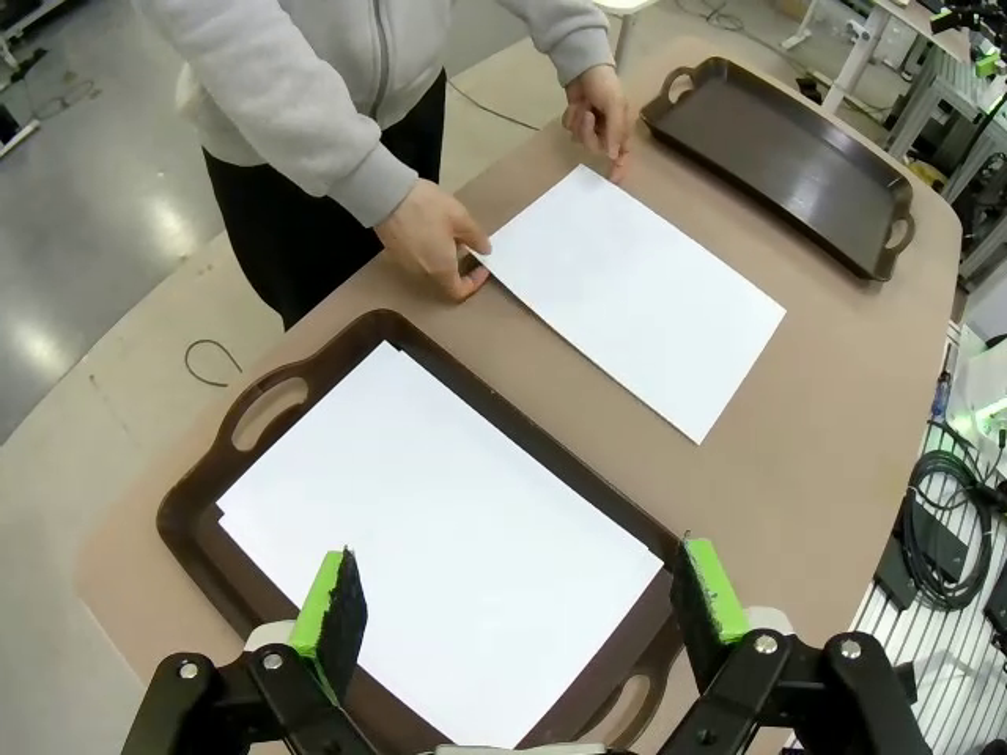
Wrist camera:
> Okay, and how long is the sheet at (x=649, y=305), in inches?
Approx. 11.5 inches.
